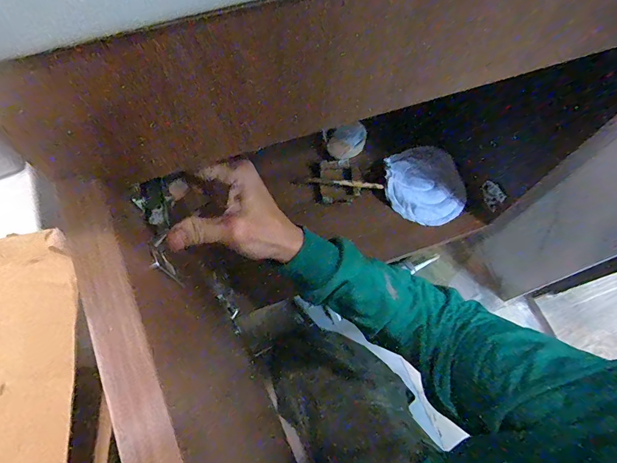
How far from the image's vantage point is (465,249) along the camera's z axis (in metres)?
0.848

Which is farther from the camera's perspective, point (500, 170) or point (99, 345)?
point (500, 170)

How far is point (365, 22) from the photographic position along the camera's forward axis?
519mm

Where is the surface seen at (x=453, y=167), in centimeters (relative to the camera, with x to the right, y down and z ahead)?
(27.3, -12.1, 68.6)

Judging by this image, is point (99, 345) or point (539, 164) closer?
point (99, 345)

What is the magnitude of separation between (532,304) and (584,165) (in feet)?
1.532

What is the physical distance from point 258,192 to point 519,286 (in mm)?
789

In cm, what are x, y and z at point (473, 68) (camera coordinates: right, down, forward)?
(24.0, -23.7, 53.2)

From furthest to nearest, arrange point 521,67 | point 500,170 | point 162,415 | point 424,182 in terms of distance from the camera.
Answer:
1. point 424,182
2. point 500,170
3. point 521,67
4. point 162,415

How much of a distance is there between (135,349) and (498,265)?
0.849m

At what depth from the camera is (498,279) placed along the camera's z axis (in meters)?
0.879

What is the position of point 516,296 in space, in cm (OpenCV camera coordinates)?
(50.3, 15.8, 88.3)

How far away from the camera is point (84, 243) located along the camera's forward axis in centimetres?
18.5

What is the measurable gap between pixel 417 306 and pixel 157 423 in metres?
0.284

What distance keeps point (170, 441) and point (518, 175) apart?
0.634 m

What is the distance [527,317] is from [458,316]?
2.030ft

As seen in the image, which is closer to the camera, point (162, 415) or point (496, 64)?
point (162, 415)

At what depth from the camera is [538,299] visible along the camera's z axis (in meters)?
0.862

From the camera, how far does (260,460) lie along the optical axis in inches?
12.70

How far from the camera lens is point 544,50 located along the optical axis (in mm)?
415

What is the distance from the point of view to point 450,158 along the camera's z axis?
676 mm

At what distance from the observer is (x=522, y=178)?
23.78 inches

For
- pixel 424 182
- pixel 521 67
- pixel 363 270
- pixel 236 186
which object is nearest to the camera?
pixel 236 186
